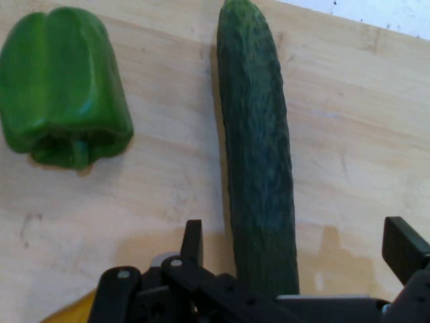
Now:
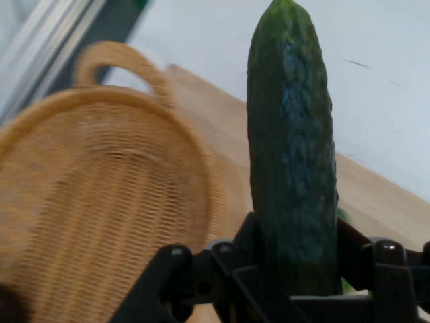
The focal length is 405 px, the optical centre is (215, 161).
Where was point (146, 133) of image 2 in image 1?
out of view
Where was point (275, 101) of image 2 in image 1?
moved
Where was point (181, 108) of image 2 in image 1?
out of view
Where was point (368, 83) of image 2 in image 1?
out of view
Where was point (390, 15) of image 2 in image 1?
out of view
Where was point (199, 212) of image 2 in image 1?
out of view
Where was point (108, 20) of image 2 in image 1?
out of view
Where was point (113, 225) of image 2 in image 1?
out of view
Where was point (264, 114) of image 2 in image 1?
moved
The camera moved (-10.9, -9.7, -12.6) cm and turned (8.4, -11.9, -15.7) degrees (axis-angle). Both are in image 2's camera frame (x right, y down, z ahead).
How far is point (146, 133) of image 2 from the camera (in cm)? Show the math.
Match in image 1: out of view, so can't triangulate
Depth by eye: about 47.4 cm
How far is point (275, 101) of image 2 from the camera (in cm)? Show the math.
Match in image 1: it moved, so can't triangulate
Depth by eye: about 15.0 cm
